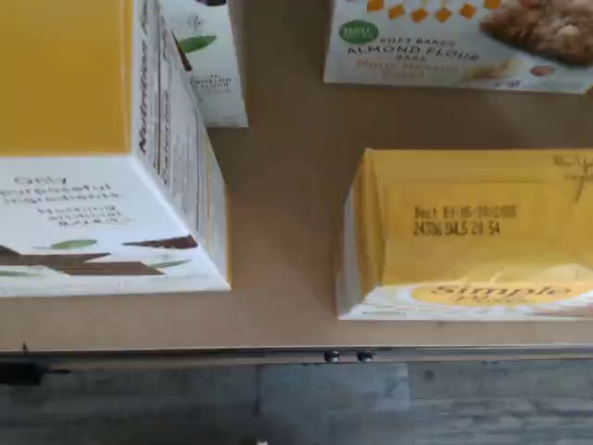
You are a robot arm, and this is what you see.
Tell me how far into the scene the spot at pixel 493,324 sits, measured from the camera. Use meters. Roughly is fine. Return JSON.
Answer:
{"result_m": 0.29}
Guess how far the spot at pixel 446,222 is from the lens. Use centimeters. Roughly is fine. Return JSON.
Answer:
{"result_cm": 16}
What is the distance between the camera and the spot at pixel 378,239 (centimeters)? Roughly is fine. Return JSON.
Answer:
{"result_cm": 17}
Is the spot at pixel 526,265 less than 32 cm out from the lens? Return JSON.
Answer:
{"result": true}
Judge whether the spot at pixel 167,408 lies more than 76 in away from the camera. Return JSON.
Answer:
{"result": false}
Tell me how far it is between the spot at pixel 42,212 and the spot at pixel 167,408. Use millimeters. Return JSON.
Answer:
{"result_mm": 890}
